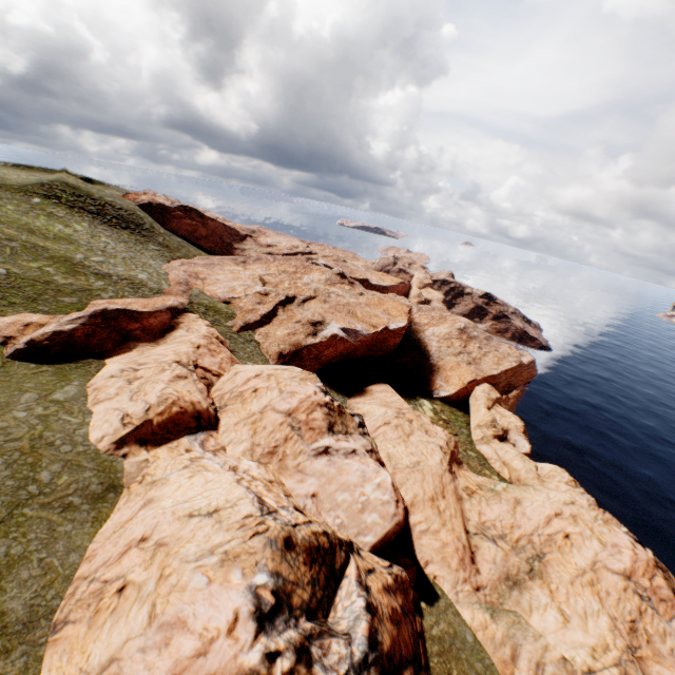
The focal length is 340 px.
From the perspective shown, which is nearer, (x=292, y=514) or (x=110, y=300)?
(x=292, y=514)

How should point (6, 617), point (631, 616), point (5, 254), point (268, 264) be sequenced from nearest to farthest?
point (6, 617) < point (631, 616) < point (5, 254) < point (268, 264)

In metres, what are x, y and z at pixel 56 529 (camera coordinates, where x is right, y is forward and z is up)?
(-12.10, 14.52, -8.28)

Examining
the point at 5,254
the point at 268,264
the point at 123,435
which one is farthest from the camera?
the point at 268,264

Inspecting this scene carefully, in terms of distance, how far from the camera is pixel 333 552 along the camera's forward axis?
14.4 m

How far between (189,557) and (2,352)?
2153 centimetres

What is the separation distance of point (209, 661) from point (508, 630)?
59.0ft

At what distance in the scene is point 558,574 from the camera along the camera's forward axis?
23.2m

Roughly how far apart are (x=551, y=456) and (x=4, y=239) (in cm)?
7062

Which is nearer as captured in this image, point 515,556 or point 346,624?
point 346,624

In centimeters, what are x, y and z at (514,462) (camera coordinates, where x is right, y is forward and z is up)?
(2061, 3938, -1458)

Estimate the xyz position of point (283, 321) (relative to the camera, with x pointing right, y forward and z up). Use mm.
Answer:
(-7428, 46156, 2236)

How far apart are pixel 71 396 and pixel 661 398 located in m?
106

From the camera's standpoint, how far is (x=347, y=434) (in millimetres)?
24906

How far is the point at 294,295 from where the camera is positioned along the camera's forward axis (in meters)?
51.1

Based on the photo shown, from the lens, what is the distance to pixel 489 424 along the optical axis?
4506 centimetres

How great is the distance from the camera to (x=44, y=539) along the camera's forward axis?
1401cm

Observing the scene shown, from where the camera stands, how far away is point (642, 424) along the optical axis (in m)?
62.7

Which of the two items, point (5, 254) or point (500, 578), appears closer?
point (500, 578)

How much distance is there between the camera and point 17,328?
952 inches

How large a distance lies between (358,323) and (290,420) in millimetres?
27850

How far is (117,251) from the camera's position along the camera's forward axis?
46.4 metres

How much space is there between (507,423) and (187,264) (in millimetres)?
52516
